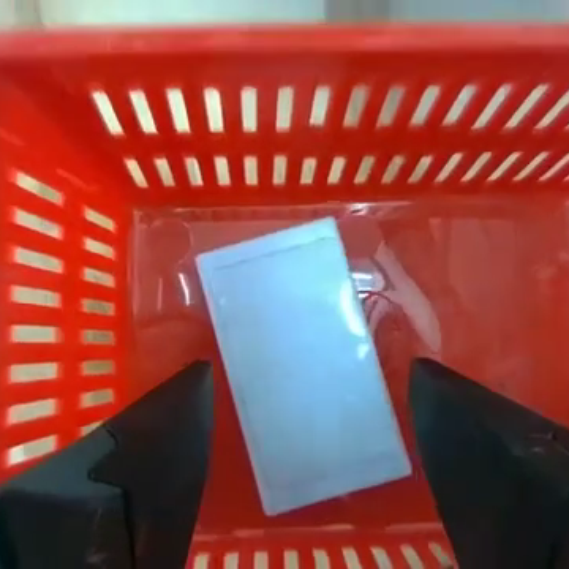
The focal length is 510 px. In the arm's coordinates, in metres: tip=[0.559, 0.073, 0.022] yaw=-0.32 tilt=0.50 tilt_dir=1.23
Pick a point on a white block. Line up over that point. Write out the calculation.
White block: at (304, 372)
Where the gripper would land: (315, 378)
Gap right in the picture: about -0.003 m
Gap up in the picture: about 0.001 m
Picture right, in the arm's axes = (cos(yaw), sin(yaw)) = (cos(-0.32), sin(-0.32)) = (0.949, -0.315)
Picture up, in the arm's axes = (-sin(yaw), cos(yaw)) = (0.315, 0.949)
Move = gap right * picture right + gap up * picture up = -0.003 * (0.949, -0.315) + 0.001 * (0.315, 0.949) = (-0.003, 0.002) m
Goal = tip + move = (0.559, 0.073) + (-0.003, 0.002) = (0.556, 0.075) m
Distance to move = sqrt((-0.003)^2 + 0.002^2) = 0.004 m
Already lined up (within 0.02 m)? 0.004 < 0.02, so yes
